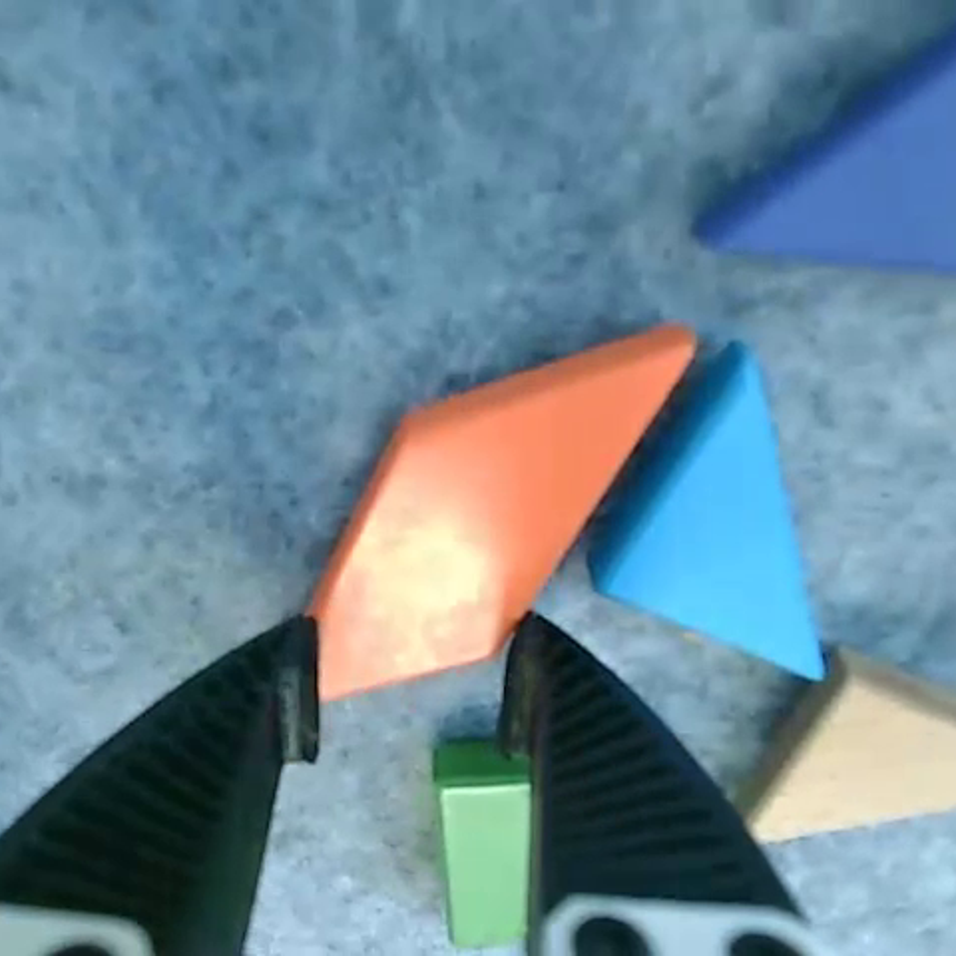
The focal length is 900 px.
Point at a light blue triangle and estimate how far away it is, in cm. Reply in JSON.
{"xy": [710, 526], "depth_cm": 10.8}
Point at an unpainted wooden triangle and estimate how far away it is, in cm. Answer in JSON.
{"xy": [869, 757], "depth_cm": 12.0}
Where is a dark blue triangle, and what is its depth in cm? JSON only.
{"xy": [889, 180], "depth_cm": 9.0}
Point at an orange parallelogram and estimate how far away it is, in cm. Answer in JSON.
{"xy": [490, 518], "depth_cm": 11.3}
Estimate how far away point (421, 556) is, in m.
0.116
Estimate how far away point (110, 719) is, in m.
0.139
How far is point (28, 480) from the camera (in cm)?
12.2
